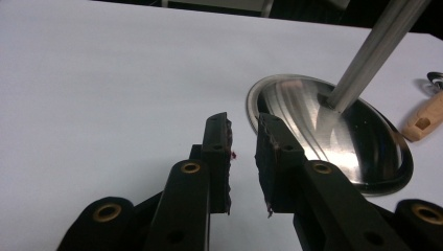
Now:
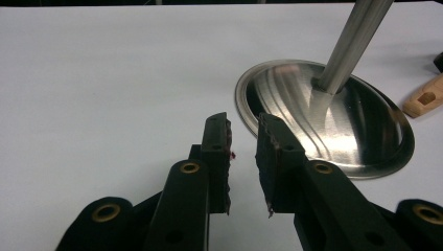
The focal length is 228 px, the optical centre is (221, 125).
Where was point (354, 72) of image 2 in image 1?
[358, 93]
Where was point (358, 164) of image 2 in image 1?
[360, 181]
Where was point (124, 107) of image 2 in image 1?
[138, 104]
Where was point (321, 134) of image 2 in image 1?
[326, 150]
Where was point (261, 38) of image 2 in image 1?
[271, 51]
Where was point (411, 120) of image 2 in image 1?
[410, 144]
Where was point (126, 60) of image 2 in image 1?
[140, 58]
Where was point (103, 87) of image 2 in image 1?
[117, 82]
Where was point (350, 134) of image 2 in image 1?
[354, 152]
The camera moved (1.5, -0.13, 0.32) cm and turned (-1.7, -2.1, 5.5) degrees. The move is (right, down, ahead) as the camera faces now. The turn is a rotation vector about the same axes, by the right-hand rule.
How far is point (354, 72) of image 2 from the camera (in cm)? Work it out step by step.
Same point in image 1: (358, 93)
Lens distortion: small
With the camera's turn undone = (358, 93) rotated by (1.7, 2.1, -5.5) degrees = (366, 71)
Parallax in x = 366 - 354 = 12 px
Pixels from centre = 366 - 221 = 145 px
Depth = (focal length × move right - pixels from centre × move ahead) / parallax = (228 × 1.5 - 145 × 0.32) / 12 = (342 - 46.4) / 12 = 295.6 / 12 = 24.6 cm
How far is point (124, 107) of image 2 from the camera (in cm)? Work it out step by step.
Same point in image 1: (138, 104)
Lens distortion: small
With the camera's turn undone = (138, 104) rotated by (1.7, 2.1, -5.5) degrees = (145, 105)
Parallax in x = 145 - 124 = 21 px
Pixels from centre = 145 - 221 = -76 px
Depth = (focal length × move right - pixels from centre × move ahead) / parallax = (228 × 1.5 - (-76) × 0.32) / 21 = (342 - (-24.32)) / 21 = 366.32 / 21 = 17.4 cm
